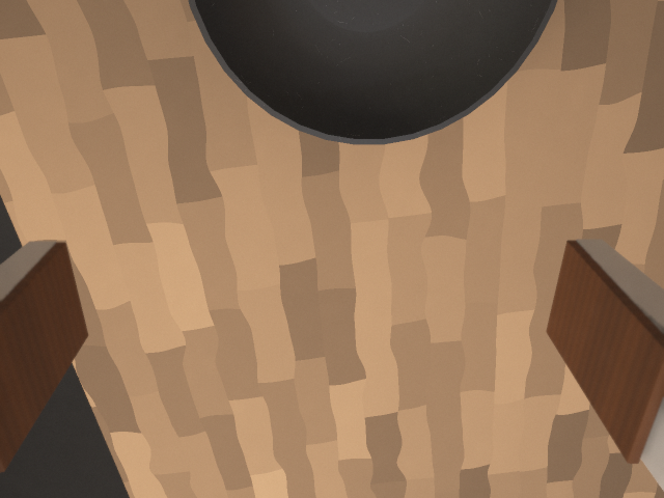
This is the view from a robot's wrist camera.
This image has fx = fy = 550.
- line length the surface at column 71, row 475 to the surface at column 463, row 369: 139.3 cm
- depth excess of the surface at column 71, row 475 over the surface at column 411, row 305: 105.9 cm
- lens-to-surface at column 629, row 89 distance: 32.1 cm
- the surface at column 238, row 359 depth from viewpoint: 40.3 cm
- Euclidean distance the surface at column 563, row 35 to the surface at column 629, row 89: 5.5 cm
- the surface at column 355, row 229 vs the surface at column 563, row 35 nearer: The surface at column 563, row 35
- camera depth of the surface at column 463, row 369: 41.9 cm
